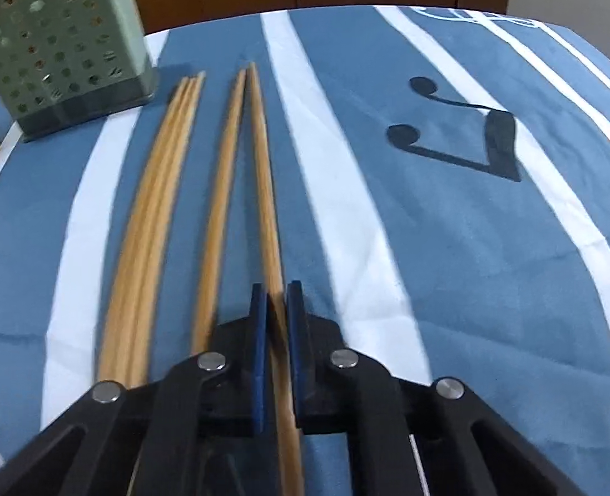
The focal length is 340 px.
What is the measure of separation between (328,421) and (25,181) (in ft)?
0.803

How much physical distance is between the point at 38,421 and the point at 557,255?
0.834 feet

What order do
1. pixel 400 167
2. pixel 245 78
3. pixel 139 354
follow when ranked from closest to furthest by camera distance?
1. pixel 139 354
2. pixel 400 167
3. pixel 245 78

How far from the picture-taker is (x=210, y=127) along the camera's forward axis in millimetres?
195

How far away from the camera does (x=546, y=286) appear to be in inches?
5.16

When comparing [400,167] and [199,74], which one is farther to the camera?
[199,74]

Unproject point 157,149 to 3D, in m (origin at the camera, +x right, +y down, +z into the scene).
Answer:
(-0.086, -0.056, 0.181)

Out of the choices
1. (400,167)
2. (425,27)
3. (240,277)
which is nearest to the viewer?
(240,277)

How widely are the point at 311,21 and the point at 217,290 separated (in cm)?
28.6

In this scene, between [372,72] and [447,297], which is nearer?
[447,297]

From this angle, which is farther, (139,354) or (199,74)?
(199,74)

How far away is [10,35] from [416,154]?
10.91 inches

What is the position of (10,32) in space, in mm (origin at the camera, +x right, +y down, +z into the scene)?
(-195, -139, 128)

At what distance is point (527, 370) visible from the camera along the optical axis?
4.42 inches

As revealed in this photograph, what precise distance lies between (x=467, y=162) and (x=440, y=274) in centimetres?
7.6

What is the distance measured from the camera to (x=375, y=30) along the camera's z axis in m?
0.275

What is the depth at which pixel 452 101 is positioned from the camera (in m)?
0.207

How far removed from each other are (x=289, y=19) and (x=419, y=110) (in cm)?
19.0

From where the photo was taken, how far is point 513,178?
166 millimetres

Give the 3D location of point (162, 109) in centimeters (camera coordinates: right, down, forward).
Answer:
(-9.9, -9.6, 21.0)

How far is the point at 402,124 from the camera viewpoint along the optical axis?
19.0 cm

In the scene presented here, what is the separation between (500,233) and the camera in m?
0.147

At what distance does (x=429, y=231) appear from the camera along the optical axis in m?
0.150
